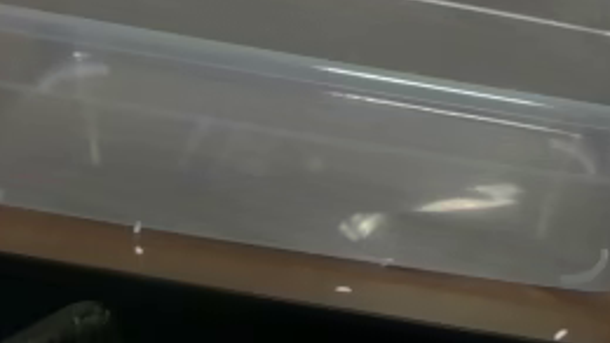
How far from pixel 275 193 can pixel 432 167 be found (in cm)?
6.4

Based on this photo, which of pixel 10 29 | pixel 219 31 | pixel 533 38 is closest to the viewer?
pixel 10 29

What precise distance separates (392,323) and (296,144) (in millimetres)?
75

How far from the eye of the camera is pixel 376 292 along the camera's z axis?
31.3 cm

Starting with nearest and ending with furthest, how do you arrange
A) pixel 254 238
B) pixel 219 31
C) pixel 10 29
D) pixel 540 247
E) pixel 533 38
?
pixel 10 29 < pixel 540 247 < pixel 254 238 < pixel 533 38 < pixel 219 31

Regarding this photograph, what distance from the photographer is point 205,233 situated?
0.332 meters

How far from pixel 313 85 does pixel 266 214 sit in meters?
0.073

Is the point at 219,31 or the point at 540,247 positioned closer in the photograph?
the point at 540,247

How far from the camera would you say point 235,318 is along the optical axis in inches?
10.30

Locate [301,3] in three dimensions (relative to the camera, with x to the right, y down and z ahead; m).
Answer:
(-0.001, -0.084, 0.389)

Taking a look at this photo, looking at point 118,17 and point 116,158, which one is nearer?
point 116,158

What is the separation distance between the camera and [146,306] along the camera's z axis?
266 millimetres

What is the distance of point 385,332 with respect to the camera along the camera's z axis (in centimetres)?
25.2

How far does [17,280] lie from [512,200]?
0.549 feet

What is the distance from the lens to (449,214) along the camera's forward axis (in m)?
0.297

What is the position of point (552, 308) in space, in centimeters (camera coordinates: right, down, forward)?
(10.1, 5.7, 30.7)

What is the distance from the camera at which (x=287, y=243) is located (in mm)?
327

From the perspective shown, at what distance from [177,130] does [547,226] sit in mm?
144

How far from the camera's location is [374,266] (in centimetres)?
32.4

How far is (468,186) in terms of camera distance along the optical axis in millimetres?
285

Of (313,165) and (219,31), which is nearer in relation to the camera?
(313,165)

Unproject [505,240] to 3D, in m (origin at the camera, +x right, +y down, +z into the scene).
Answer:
(0.080, 0.028, 0.301)

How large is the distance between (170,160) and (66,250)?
0.056 meters
